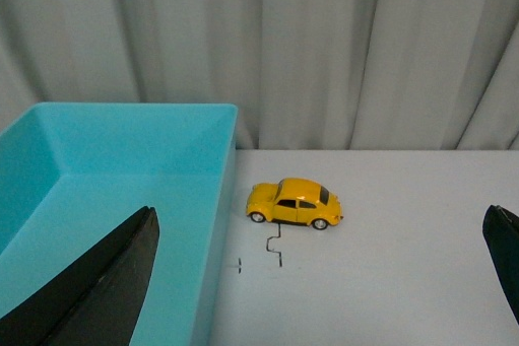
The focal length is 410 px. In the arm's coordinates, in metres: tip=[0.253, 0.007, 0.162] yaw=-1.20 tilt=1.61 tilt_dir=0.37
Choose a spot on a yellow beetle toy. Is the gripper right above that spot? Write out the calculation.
Yellow beetle toy: pixel (294, 204)
Where the gripper would land: below the image
Gap right in the image ≈ 0.013 m
Gap up in the image ≈ 0.264 m
Image right, in the arm's axes = (cos(yaw), sin(yaw)) = (cos(-1.20), sin(-1.20)) = (0.362, -0.932)
Image up, in the arm's axes = (-sin(yaw), cos(yaw)) = (0.932, 0.362)
Move = gap right × image right + gap up × image up = 0.013 × (0.362, -0.932) + 0.264 × (0.932, 0.362) = (0.251, 0.083) m
Goal = tip + move = (0.253, 0.007) + (0.251, 0.083) = (0.504, 0.090) m
Distance to move = √(0.251² + 0.083²) = 0.264 m
Lined up (within 0.02 m)? 0.264 ≥ 0.02, so no
